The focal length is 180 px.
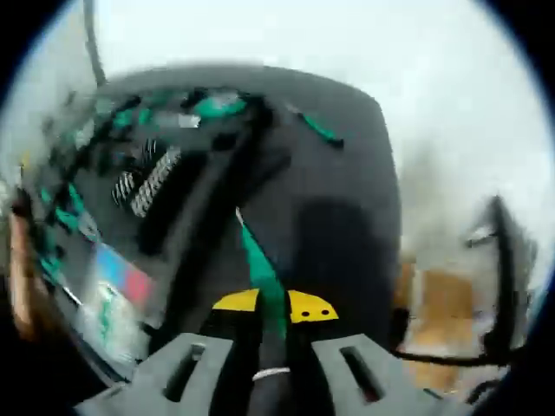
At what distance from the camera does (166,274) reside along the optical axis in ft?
0.374

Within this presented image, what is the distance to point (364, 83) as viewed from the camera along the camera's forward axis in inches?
13.68

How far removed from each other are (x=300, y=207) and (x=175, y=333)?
16.0cm

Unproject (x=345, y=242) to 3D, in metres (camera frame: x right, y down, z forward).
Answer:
(0.069, 0.033, 0.171)

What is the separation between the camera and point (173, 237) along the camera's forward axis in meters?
0.127

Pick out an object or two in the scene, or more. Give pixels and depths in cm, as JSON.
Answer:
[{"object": "open black toolbox", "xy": [227, 184], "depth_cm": 16.6}]

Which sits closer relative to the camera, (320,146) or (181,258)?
(181,258)

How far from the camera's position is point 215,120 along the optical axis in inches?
7.71

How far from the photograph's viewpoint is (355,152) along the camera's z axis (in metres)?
0.237

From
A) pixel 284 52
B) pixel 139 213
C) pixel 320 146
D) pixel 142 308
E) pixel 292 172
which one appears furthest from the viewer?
pixel 284 52

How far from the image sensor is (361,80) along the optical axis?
342mm

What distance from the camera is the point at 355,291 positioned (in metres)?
0.147

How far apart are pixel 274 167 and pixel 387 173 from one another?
0.164 m

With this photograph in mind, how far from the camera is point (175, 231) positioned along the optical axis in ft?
0.424

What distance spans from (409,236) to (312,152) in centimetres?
96.8

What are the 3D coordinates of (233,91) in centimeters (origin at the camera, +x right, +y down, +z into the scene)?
(-6.1, -17.0, 22.1)

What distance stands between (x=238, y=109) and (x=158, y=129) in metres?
0.109

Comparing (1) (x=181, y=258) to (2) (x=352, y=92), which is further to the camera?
(2) (x=352, y=92)
